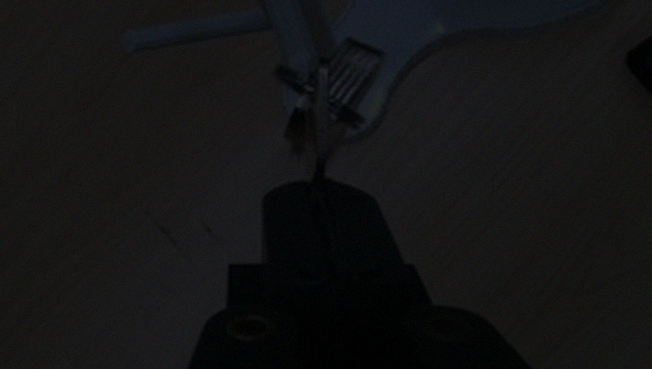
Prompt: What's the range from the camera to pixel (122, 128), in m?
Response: 0.357 meters

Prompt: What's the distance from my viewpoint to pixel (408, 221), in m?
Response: 0.335 meters

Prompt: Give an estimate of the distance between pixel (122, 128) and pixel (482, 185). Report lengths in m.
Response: 0.213 meters

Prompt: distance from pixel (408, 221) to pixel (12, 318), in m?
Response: 0.253 meters

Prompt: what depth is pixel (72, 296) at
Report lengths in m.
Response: 0.353 meters

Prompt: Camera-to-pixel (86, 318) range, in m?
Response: 0.351 meters

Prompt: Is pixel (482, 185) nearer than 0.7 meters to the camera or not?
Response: yes

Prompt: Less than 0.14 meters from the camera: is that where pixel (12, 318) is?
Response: no

